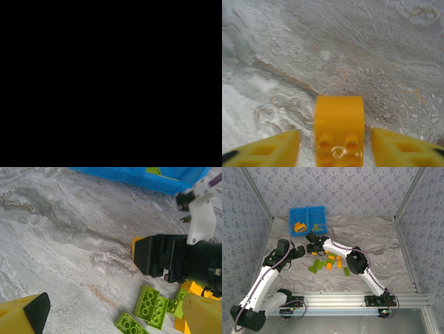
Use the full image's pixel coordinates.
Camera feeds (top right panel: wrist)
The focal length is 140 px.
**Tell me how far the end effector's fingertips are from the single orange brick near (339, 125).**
12 mm.

